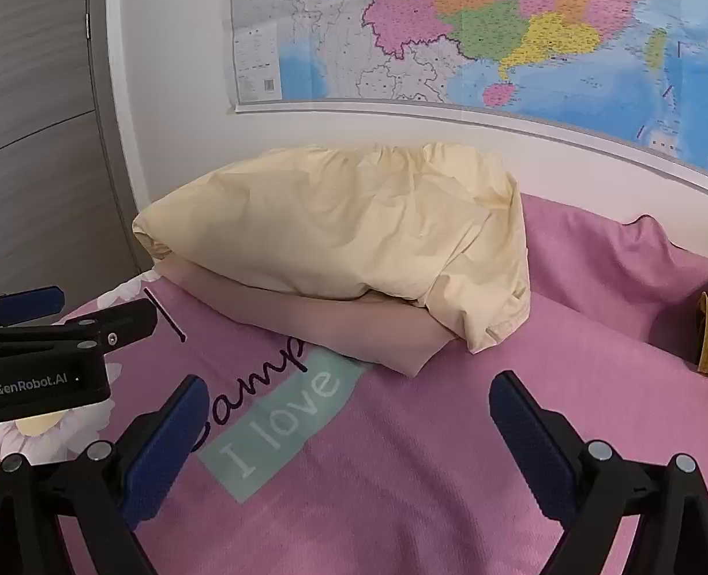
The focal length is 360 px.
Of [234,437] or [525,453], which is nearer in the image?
[525,453]

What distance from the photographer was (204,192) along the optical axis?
33.4 cm

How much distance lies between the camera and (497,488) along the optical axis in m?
0.165

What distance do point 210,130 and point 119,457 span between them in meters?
0.801

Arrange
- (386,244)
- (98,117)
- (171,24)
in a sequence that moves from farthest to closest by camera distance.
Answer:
(98,117)
(171,24)
(386,244)

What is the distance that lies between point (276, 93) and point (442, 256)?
1.561 ft

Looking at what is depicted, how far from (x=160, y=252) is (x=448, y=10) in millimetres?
432

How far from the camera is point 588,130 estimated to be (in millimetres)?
279

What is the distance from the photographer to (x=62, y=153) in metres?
0.847

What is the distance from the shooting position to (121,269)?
121.7 centimetres

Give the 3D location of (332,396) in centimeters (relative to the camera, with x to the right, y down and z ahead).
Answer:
(-1.5, 7.4, 23.2)

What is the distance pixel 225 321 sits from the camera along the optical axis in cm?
30.1

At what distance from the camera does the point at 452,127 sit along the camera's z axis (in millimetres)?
383

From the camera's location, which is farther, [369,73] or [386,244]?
[369,73]

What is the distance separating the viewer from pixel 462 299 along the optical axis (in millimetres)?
220

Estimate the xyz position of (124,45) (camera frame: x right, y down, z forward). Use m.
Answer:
(-0.773, -0.816, 0.803)

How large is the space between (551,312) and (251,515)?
0.924 ft
